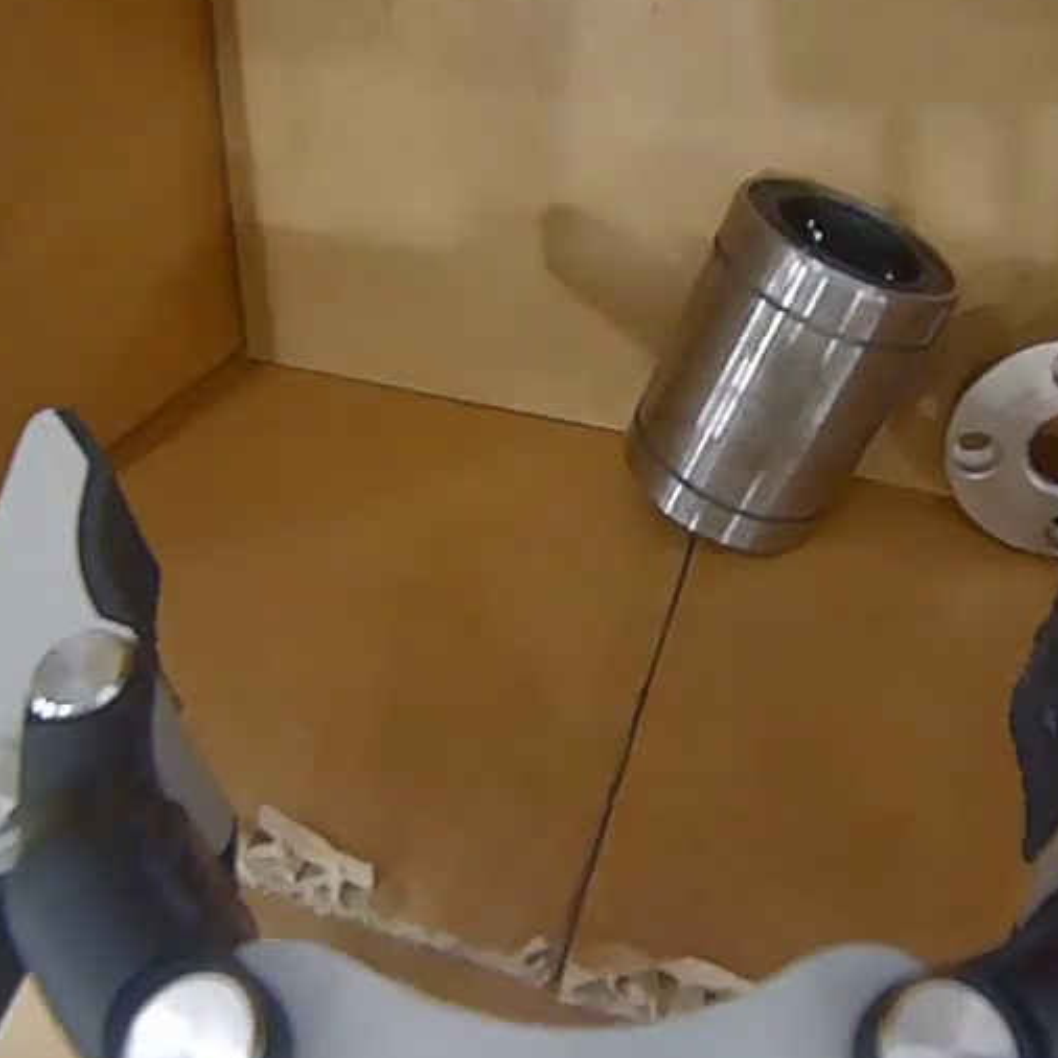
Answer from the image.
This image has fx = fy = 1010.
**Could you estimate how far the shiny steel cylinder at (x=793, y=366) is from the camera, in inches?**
Close to 8.1 in.

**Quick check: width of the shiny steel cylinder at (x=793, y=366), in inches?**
It's about 1.9 in across.

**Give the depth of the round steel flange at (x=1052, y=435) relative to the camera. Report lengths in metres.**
0.230 m.

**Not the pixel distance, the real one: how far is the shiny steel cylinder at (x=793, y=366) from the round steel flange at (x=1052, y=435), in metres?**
approx 0.072 m

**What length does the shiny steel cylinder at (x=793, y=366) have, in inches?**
3.3 in, roughly.

